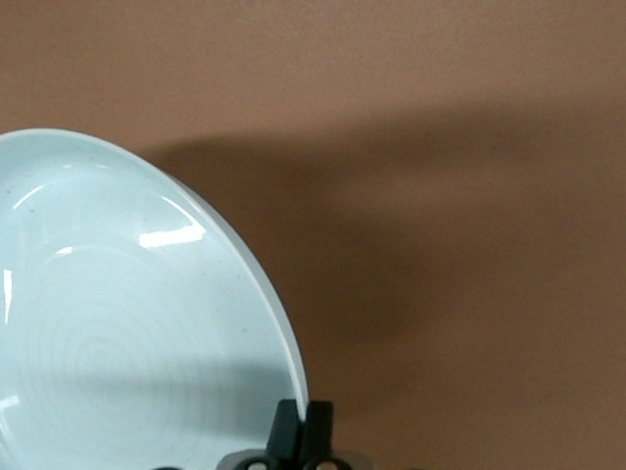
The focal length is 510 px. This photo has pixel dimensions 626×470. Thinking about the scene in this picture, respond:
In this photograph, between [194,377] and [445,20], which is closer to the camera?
[194,377]

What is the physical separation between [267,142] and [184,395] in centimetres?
14.1

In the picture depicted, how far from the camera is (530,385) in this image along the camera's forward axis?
296 mm

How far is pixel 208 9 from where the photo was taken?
10.19 inches

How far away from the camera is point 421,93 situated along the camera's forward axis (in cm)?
25.7

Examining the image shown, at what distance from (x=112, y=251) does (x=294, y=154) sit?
119 mm

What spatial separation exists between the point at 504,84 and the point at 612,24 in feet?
0.182

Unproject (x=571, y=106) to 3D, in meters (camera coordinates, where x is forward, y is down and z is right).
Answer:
(0.249, -0.064, 0.130)

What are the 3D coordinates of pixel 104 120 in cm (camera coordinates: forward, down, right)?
(28.3, -6.2, -11.3)

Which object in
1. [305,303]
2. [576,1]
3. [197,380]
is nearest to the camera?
[197,380]

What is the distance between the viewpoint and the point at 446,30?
0.247 meters

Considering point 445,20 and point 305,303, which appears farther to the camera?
point 305,303

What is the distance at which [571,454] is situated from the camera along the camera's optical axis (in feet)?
1.007

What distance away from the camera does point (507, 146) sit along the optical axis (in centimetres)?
25.9

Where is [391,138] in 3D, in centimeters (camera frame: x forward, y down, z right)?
(26.5, -5.0, 4.1)

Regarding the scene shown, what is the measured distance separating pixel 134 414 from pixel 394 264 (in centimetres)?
15.4

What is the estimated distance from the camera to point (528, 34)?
24.2cm

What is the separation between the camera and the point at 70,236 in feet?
0.621

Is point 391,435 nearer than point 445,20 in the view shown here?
No

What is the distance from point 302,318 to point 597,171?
7.11 inches

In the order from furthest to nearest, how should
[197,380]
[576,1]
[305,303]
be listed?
1. [305,303]
2. [576,1]
3. [197,380]

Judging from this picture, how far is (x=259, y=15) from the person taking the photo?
256 mm

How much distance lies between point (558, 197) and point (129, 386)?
0.738ft
